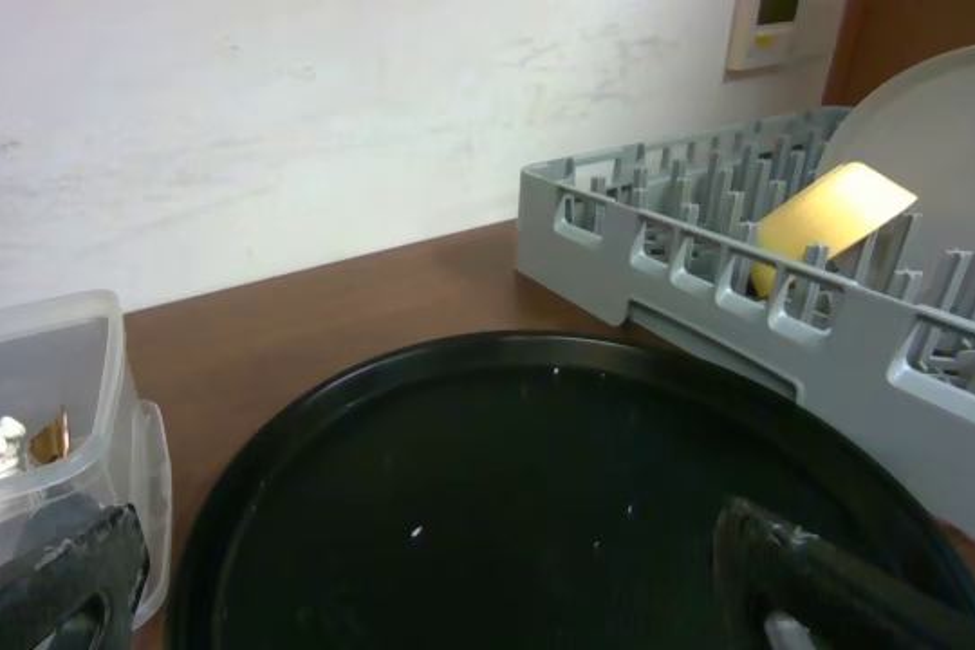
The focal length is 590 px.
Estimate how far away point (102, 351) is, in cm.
35.6
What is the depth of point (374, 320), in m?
0.529
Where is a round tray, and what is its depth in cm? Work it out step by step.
Pixel: (464, 504)
Edges: (213, 490), (903, 490)
Size in the image = 903 - 213 = 690 px
Real size ≈ 36.2 cm
Depth = focal length · real size / size in the image = 590 · 36.2 / 690 = 31.0 cm
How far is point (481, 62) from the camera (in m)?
0.642
